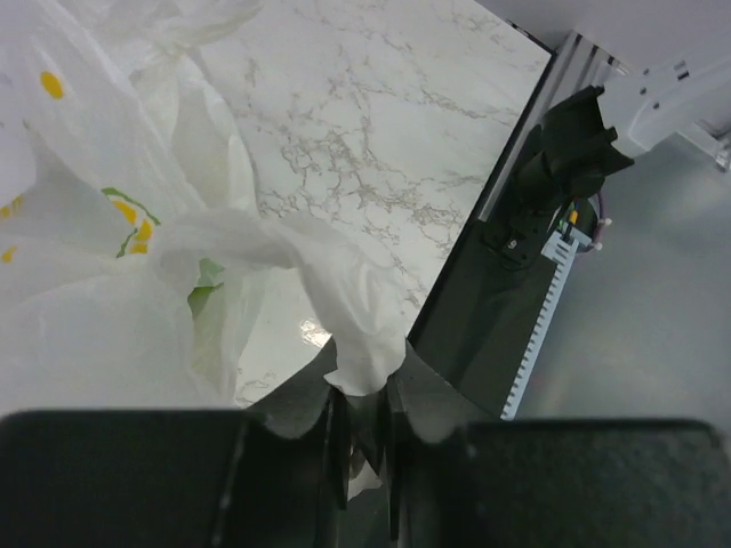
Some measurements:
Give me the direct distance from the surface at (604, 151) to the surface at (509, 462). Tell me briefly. Close to 44.5 cm.
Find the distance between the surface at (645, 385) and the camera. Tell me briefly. Estimated at 52.2 cm.
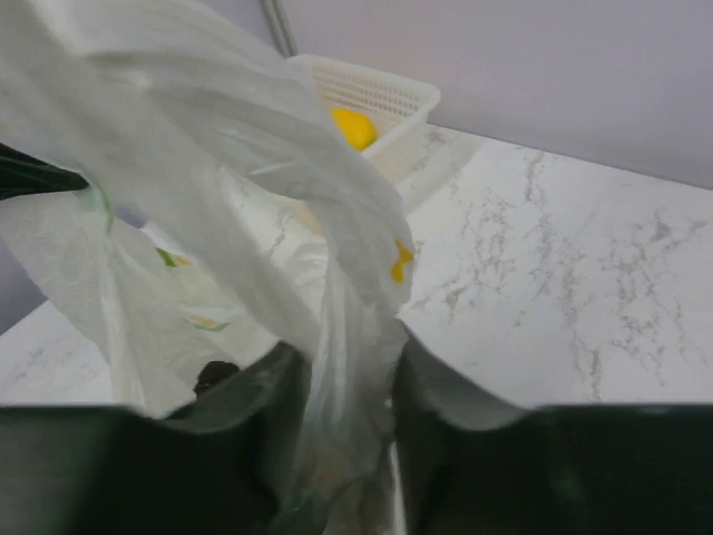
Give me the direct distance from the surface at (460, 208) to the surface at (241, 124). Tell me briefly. Close to 49.3 cm.
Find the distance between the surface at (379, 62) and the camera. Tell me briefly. Estimated at 71.7 cm.
